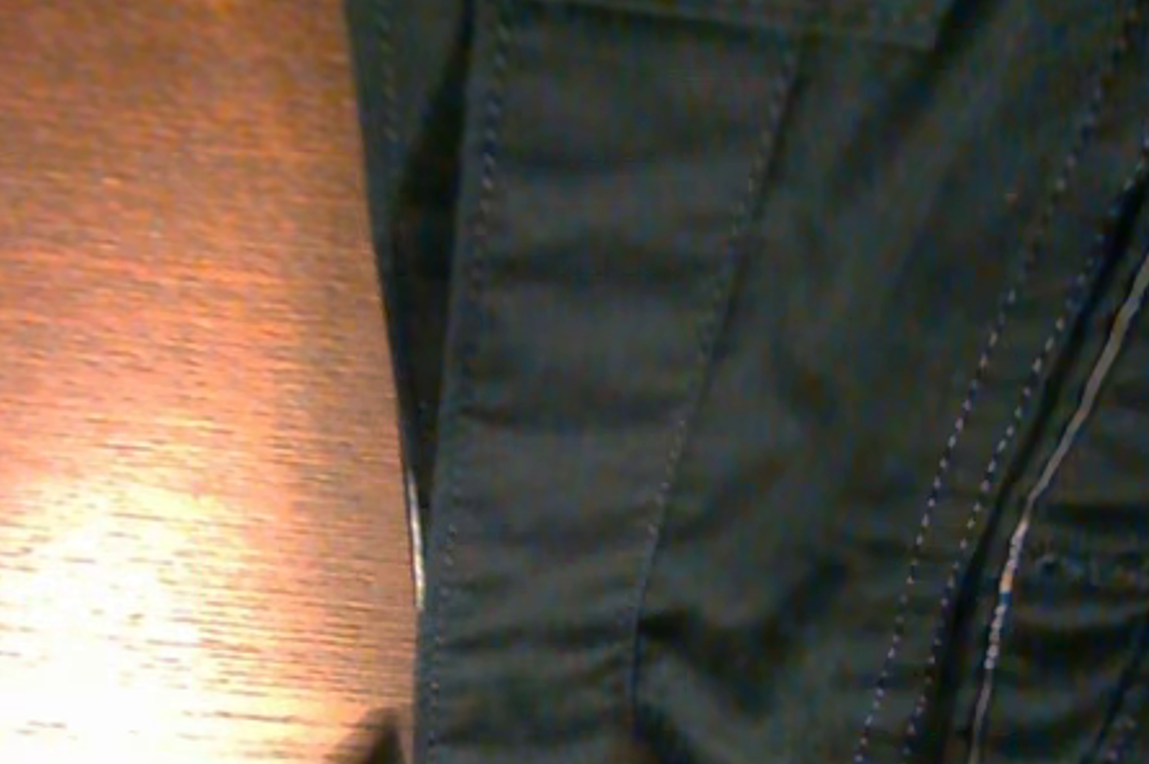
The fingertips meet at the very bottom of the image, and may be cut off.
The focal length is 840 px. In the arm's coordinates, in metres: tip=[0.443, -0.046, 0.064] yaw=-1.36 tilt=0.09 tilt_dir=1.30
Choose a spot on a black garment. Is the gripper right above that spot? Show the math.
Black garment: at (863, 259)
Where the gripper would land: (549, 485)
Offset right in the image ≈ 0.052 m
Offset up in the image ≈ 0.043 m
Image right, in the arm's axes = (cos(yaw), sin(yaw)) = (cos(-1.36), sin(-1.36)) = (0.209, -0.978)
Image up, in the arm's axes = (-sin(yaw), cos(yaw)) = (0.978, 0.209)
Move = offset right × image right + offset up × image up = 0.052 × (0.209, -0.978) + 0.043 × (0.978, 0.209) = (0.053, -0.042) m
New position = tip + move = (0.443, -0.046) + (0.053, -0.042) = (0.496, -0.088) m
Distance to move = √(0.053² + (-0.042)²) = 0.068 m
Lined up (within 0.02 m)? 0.068 ≥ 0.02, so no
